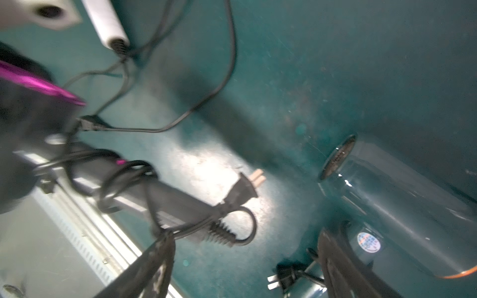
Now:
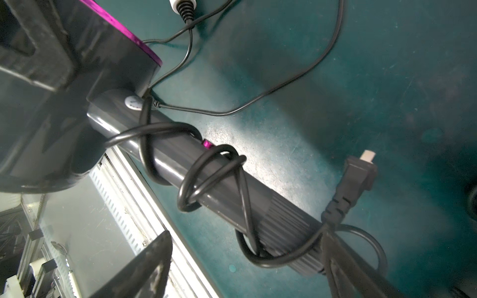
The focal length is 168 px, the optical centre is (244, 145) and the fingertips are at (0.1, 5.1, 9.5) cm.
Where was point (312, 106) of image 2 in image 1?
[226, 116]
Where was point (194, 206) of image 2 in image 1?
[115, 209]
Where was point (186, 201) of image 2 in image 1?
[103, 204]
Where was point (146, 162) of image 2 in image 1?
[69, 181]
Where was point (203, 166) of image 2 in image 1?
[114, 178]
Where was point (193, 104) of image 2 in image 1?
[135, 125]
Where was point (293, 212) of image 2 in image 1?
[190, 202]
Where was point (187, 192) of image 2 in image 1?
[102, 198]
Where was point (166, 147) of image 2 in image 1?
[87, 168]
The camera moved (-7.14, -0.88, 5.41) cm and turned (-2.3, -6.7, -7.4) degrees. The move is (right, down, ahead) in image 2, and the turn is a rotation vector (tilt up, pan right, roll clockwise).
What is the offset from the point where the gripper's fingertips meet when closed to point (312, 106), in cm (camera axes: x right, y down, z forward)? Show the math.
Same point in image 1: (226, 116)
Lens distortion: small
With the camera's turn undone = (226, 116) rotated by (2.3, 6.7, 7.4) degrees = (250, 108)
Parallax in x = 250 - 312 = -62 px
Pixels from centre = 250 - 244 = 6 px
Depth = (focal length · move right - pixels from centre · move ahead) / parallax = (168 · (-7.14) - 6 · 5.41) / (-62) = (-1199.52 - 32.46) / (-62) = -1231.98 / (-62) = 19.9 cm
Right of the camera ≈ 8.1 cm
Down from the camera ≈ -4.2 cm
Offset = (right, down, depth) - fingertips = (8.1, -4.2, 19.9) - (0.1, 5.1, 9.5) = (8.0, -9.3, 10.4) cm
Between the fingers? no
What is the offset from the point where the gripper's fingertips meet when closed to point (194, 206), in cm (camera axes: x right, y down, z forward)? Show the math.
Same point in image 1: (115, 209)
Lens distortion: small
With the camera's turn undone = (115, 209) rotated by (2.3, 6.7, 7.4) degrees = (139, 182)
Parallax in x = 139 - 194 = -55 px
Pixels from centre = 139 - 244 = -105 px
Depth = (focal length · move right - pixels from centre · move ahead) / parallax = (168 · (-7.14) - (-105) · 5.41) / (-55) = (-1199.52 - (-568.05)) / (-55) = -631.47 / (-55) = 11.5 cm
Right of the camera ≈ -3.4 cm
Down from the camera ≈ 3.9 cm
Offset = (right, down, depth) - fingertips = (-3.4, 3.9, 11.5) - (0.1, 5.1, 9.5) = (-3.5, -1.2, 2.0) cm
Between the fingers? no
